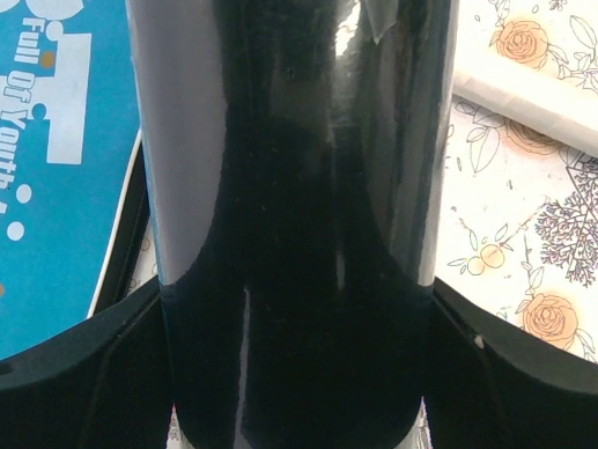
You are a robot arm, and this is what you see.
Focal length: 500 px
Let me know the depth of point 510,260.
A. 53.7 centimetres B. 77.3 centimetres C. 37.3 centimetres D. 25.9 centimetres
D
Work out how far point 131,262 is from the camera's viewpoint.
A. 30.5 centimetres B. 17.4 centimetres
A
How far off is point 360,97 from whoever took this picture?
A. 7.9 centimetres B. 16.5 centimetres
A
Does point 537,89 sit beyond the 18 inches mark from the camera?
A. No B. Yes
A
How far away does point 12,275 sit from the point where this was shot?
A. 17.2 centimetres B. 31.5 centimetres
B
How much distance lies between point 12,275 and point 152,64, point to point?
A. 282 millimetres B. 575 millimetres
A
